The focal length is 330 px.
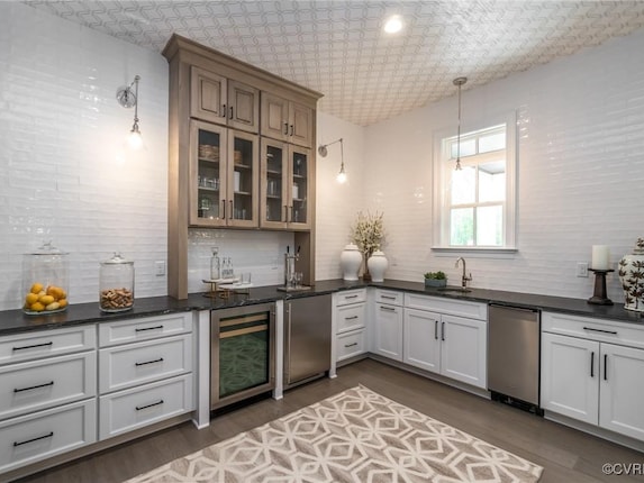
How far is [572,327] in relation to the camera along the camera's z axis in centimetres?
244

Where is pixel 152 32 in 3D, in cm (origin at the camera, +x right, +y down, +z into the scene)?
(-131, -161, 252)

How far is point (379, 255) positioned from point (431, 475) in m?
2.35

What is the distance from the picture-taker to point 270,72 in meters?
3.11

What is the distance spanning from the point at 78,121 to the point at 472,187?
3662 millimetres

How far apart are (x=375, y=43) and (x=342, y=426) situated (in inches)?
117

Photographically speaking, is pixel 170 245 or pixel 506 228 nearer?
pixel 170 245

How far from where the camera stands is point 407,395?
295 centimetres

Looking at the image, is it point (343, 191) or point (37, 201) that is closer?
point (37, 201)

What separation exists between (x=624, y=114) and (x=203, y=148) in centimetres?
336

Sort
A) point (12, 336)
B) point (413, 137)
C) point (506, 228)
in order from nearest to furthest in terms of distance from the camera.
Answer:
point (12, 336)
point (506, 228)
point (413, 137)

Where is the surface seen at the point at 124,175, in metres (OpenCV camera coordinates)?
(-1.58, -0.53, 2.62)

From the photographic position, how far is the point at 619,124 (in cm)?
269

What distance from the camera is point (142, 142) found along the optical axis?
2713 millimetres

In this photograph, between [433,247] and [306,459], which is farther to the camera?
[433,247]

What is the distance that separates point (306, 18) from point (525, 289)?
9.81 ft

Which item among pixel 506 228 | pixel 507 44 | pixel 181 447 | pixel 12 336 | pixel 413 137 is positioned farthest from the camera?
pixel 413 137

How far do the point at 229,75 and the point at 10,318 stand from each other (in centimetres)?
237

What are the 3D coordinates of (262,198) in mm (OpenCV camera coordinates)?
(-564, -407, 3113)

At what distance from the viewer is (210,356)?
2449 millimetres

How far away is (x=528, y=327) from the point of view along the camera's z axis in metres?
2.63

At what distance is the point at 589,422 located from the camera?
236 centimetres

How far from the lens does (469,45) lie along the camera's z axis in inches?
108
